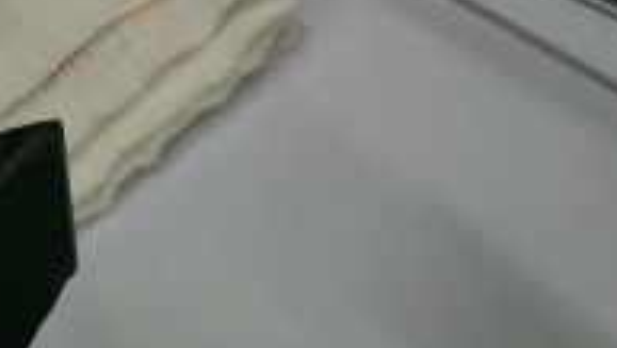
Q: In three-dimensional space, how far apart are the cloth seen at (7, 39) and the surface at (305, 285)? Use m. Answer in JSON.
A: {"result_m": 0.12}
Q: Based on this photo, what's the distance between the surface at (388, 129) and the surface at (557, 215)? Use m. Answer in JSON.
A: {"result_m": 0.05}
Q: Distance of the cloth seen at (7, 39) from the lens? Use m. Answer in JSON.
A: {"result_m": 0.21}
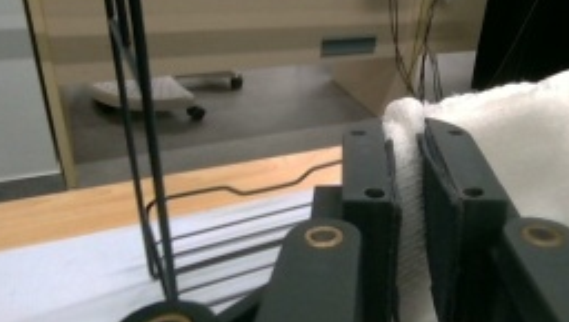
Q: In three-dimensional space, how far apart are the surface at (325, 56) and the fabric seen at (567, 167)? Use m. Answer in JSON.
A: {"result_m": 1.53}
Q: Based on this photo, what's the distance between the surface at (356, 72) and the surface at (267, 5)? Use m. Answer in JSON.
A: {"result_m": 0.71}
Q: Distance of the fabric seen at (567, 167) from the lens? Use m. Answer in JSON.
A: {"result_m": 0.12}
